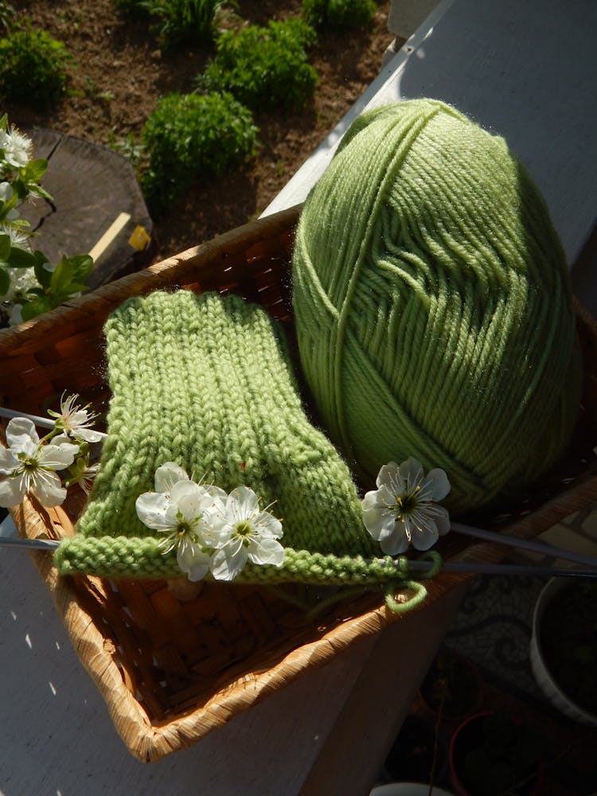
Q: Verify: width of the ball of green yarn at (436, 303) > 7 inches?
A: No
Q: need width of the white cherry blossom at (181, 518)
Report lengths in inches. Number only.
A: 1.0
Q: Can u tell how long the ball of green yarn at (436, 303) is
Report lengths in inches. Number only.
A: 5.6
